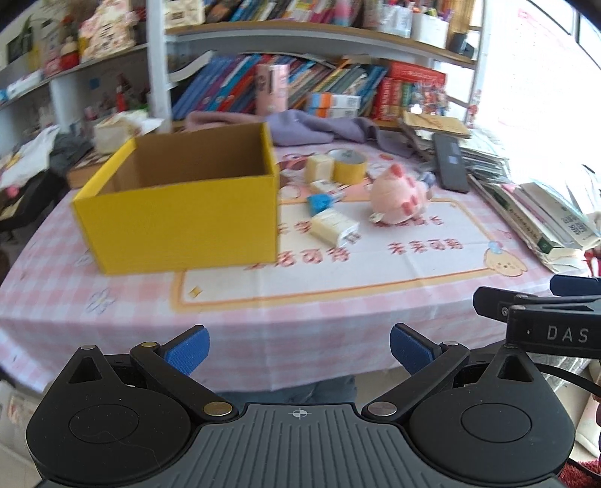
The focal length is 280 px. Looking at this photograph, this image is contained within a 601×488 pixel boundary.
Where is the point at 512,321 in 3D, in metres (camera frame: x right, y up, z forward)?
(0.090, -0.026, 0.093)

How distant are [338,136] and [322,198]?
14.57 inches

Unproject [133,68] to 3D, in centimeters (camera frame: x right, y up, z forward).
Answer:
(-60.4, 68.6, 69.3)

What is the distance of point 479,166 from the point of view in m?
0.619

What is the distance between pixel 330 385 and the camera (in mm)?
909

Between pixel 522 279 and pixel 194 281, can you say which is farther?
pixel 522 279

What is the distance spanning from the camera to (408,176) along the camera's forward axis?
40.1 cm

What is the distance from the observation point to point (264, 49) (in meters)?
0.733

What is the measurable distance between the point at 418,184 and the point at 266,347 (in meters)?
0.331

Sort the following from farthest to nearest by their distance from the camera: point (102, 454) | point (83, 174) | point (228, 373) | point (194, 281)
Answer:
point (83, 174)
point (228, 373)
point (194, 281)
point (102, 454)

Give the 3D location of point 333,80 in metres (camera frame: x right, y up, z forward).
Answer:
(0.095, 0.535, 0.707)

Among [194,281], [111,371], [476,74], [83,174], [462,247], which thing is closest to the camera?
[111,371]

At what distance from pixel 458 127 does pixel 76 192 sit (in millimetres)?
980

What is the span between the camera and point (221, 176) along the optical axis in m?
0.469

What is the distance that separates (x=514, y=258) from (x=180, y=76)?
891 mm

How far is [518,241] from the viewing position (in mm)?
432

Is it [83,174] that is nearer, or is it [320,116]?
[83,174]

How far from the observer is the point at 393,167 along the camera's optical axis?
0.390m

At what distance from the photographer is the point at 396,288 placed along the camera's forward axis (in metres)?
0.332

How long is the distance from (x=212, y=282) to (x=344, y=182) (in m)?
0.323

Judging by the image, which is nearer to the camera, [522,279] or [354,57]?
[522,279]

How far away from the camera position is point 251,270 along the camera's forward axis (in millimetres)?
339

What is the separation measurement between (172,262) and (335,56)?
2.847 ft
